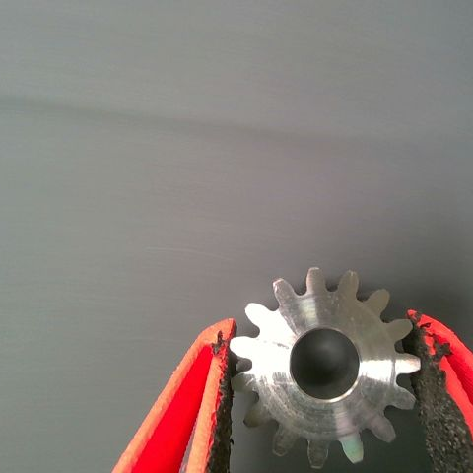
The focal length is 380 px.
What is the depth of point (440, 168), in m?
0.129
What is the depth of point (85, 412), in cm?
10.7
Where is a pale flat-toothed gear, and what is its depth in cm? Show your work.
Pixel: (346, 339)
Opposite edges: (248, 369), (418, 365)
Apparent size = √((418 − 248)² + (369 − 365)²) = 170 px
Physical size ≈ 3.6 cm
Distance = focal length × physical size ÷ apparent size = 380 × 3.6 ÷ 170 = 8.0 cm
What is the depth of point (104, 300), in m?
0.114
